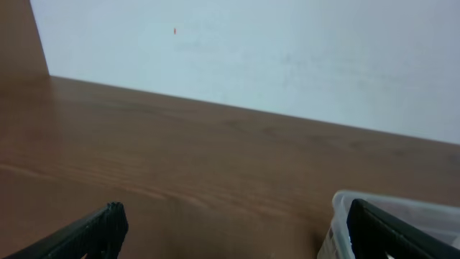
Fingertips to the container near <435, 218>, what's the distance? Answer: ~27.8 cm
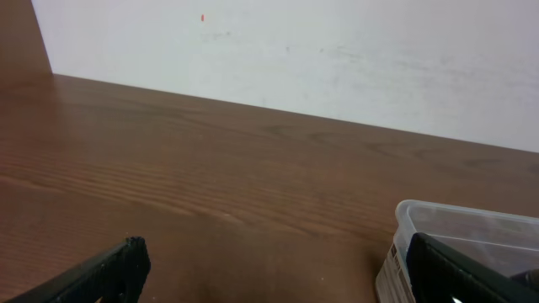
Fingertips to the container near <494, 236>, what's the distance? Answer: ~25.8 cm
